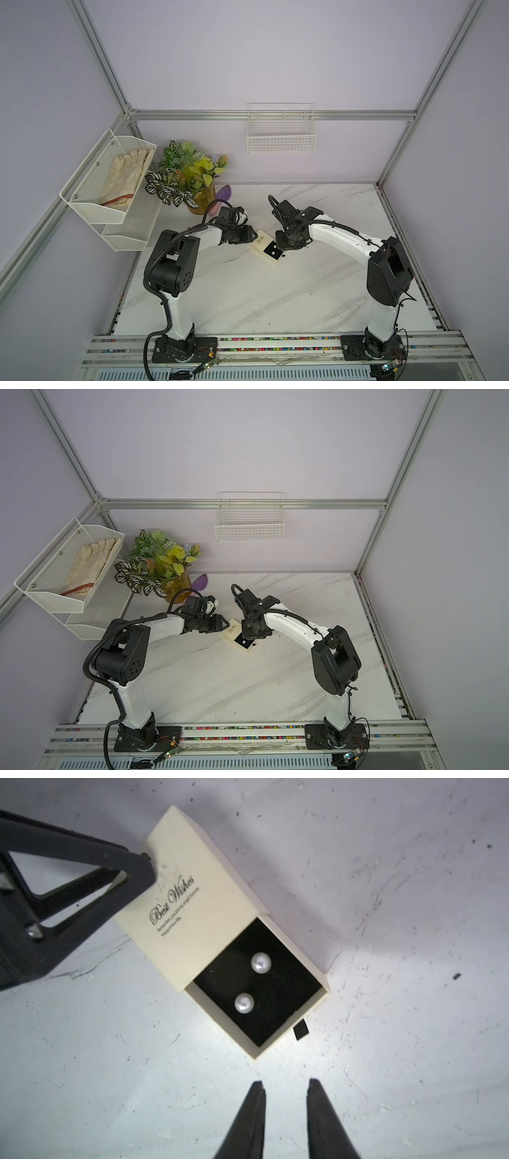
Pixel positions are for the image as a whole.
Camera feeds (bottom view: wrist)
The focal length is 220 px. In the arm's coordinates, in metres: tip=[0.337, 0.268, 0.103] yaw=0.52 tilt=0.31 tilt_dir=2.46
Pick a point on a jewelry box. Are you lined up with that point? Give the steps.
Jewelry box: at (185, 912)
Spot straight below the gripper: (296, 1027)
Error right in the image ~ -0.071 m
Error up in the image ~ 0.075 m
Image right, in the arm's axes = (cos(yaw), sin(yaw)) = (cos(0.52), sin(0.52)) = (0.868, 0.497)
Image up, in the arm's axes = (-sin(yaw), cos(yaw)) = (-0.497, 0.868)
Move = error right * image right + error up * image up = -0.071 * (0.868, 0.497) + 0.075 * (-0.497, 0.868) = (-0.099, 0.030) m
Goal = tip + move = (0.337, 0.268) + (-0.099, 0.030) = (0.238, 0.298) m
Length of the move = sqrt((-0.099)**2 + 0.030**2) = 0.103 m
Lined up (within 0.02 m)? 0.103 >= 0.02, so no
